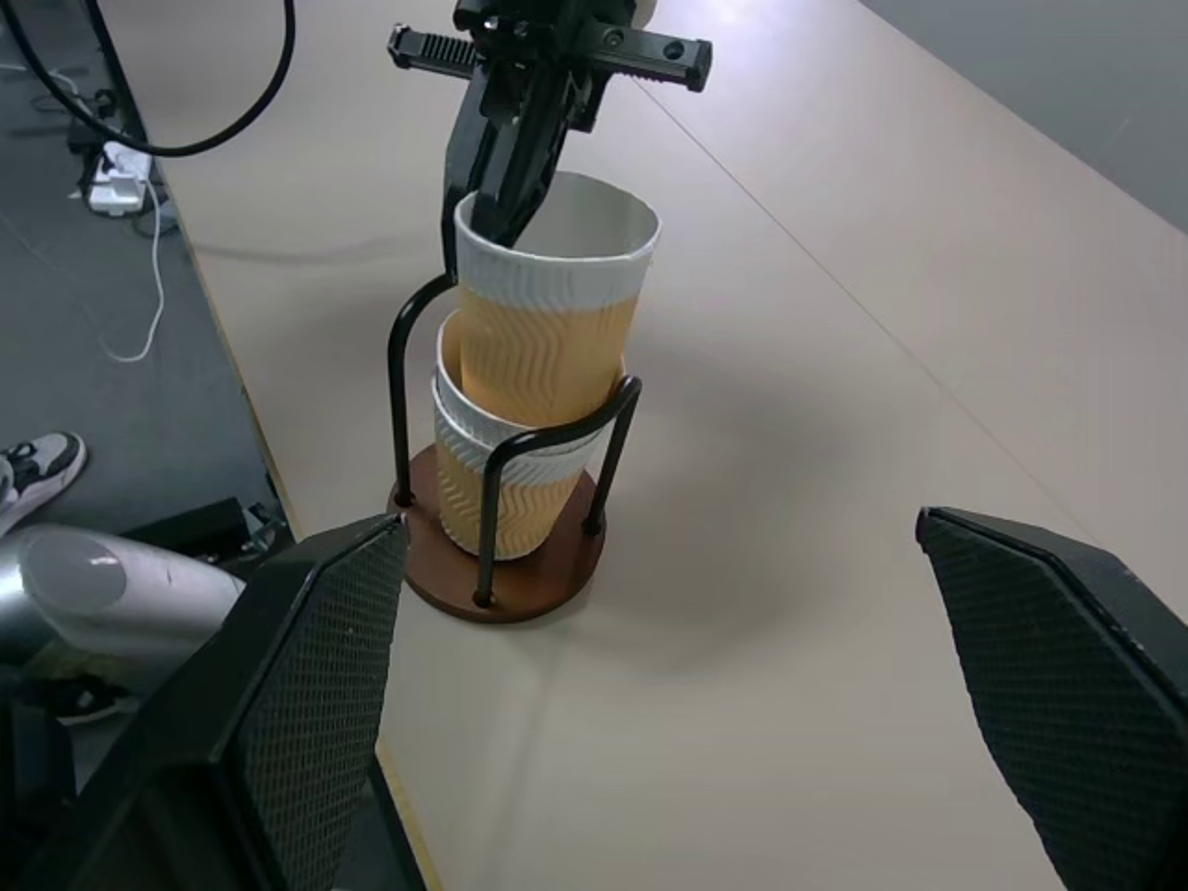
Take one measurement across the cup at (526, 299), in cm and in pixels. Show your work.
Actual size ≈ 5.7 cm
Edges: (462, 302), (638, 296)
Apparent size = √((638 − 462)² + (302 − 296)²) = 176 px
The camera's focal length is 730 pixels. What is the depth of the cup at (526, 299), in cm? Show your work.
Distance from the camera = focal length × actual size ÷ apparent size = 730 × 5.7 ÷ 176 = 23.6 cm
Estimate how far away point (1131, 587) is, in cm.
7.2
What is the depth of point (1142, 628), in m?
0.067
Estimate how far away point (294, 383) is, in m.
0.392
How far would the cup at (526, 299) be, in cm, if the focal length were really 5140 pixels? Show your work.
Distance from the camera = focal length × actual size ÷ apparent size = 5140 × 5.7 ÷ 176 = 166.5 cm
